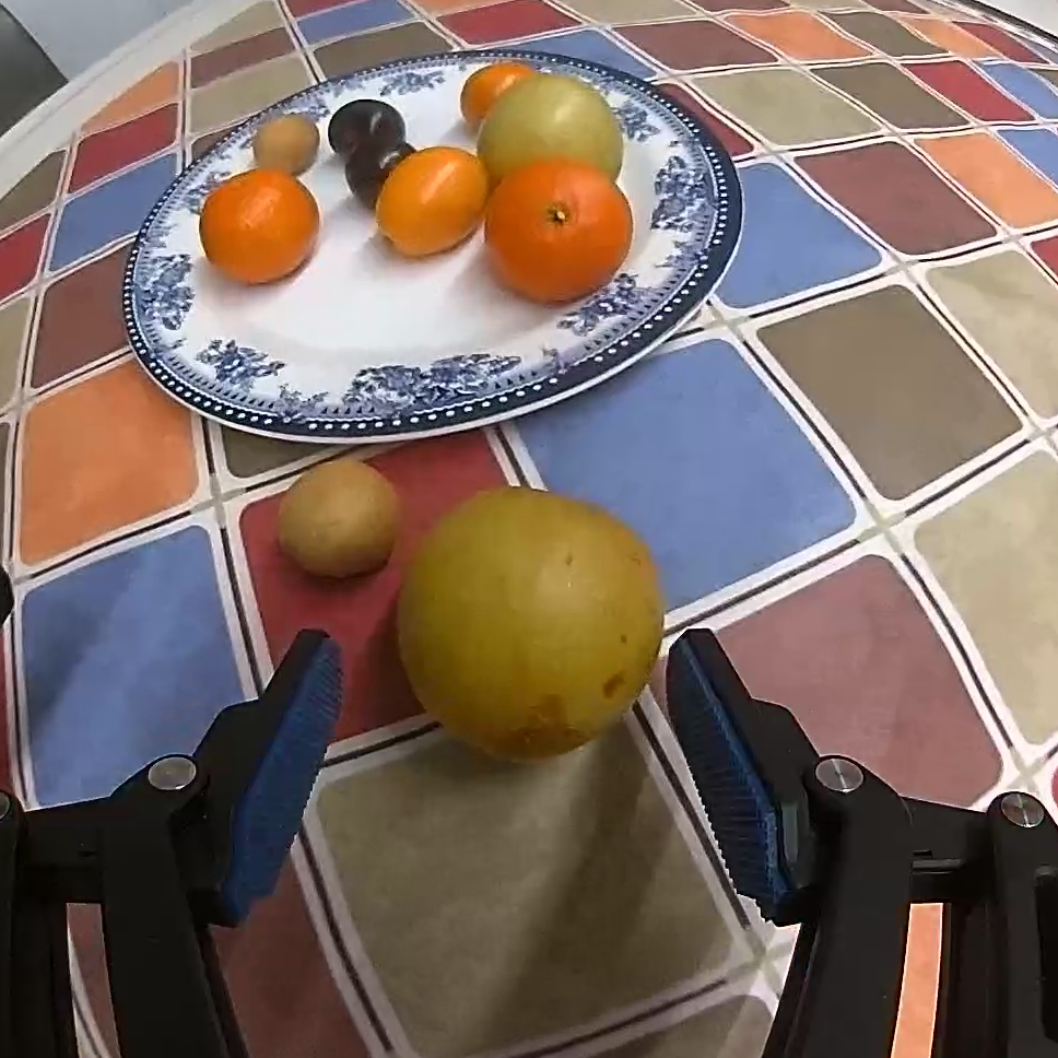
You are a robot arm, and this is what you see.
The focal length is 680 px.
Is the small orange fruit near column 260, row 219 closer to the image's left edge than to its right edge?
yes
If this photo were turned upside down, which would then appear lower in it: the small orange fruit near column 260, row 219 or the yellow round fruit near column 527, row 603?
the small orange fruit
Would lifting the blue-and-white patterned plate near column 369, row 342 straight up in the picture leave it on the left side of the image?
yes
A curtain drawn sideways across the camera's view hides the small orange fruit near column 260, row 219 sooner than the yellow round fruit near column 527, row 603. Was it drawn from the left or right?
left
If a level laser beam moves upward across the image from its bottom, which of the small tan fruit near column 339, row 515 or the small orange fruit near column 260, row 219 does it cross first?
the small tan fruit
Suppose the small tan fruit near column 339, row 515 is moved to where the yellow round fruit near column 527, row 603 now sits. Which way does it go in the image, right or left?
right
